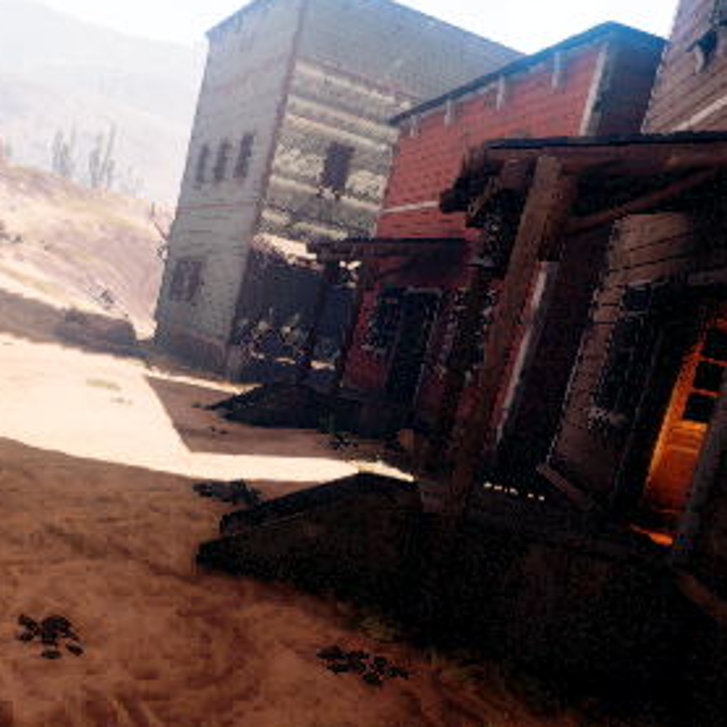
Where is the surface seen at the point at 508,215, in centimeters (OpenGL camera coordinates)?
(131, 138, -848)

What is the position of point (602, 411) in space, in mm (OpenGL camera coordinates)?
(2526, -573, -9672)

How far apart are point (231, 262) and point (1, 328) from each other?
6.90 metres

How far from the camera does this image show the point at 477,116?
1665cm

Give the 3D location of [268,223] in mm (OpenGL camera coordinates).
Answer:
(-2828, 3857, -23724)

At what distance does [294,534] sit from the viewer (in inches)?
272

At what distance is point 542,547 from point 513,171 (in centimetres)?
277

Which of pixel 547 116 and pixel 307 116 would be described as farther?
pixel 307 116

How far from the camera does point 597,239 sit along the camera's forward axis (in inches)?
526

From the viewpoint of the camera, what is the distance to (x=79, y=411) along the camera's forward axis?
496 inches

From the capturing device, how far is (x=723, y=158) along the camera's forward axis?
20.5 ft

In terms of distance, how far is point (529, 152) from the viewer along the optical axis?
639 centimetres

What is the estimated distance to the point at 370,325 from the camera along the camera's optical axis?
19.4 metres

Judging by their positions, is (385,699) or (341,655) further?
(341,655)

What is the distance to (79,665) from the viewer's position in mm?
4561

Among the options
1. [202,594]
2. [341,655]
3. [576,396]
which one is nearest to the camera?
[341,655]

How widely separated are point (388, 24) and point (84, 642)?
22789 mm

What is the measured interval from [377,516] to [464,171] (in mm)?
2760

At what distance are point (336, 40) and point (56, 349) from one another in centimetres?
1142

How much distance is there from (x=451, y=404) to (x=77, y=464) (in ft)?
14.1

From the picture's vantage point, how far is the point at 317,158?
24.2 m

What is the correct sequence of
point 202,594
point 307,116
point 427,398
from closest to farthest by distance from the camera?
point 202,594
point 427,398
point 307,116

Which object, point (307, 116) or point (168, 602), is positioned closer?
point (168, 602)
